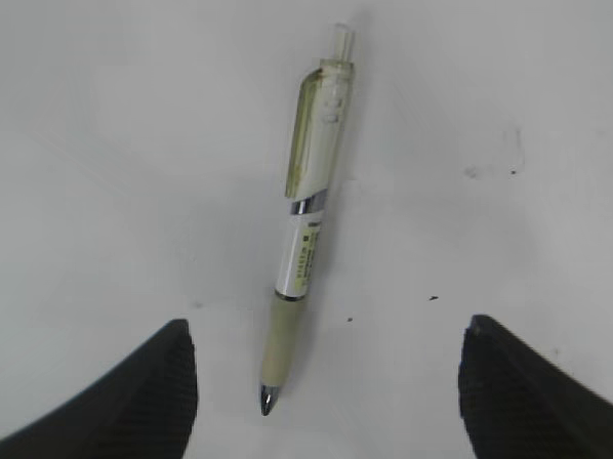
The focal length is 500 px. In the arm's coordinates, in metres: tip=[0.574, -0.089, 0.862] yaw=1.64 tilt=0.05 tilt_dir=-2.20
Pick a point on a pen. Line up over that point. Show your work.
Pen: pixel (326, 86)
Where the gripper would land: (329, 222)
Offset right in the picture ≈ -0.001 m
Offset up in the picture ≈ 0.049 m
Picture right, in the arm's axes = (cos(yaw), sin(yaw)) = (cos(1.64), sin(1.64)) = (-0.069, 0.998)
Picture up, in the arm's axes = (-sin(yaw), cos(yaw)) = (-0.998, -0.069)
Move = offset right × picture right + offset up × picture up = -0.001 × (-0.069, 0.998) + 0.049 × (-0.998, -0.069) = (-0.049, -0.004) m
New position = tip + move = (0.574, -0.089) + (-0.049, -0.004) = (0.525, -0.093) m
Length of the move = √((-0.049)² + (-0.004)²) = 0.049 m
Lined up to begin with (within 0.02 m)? 0.049 ≥ 0.02, so no
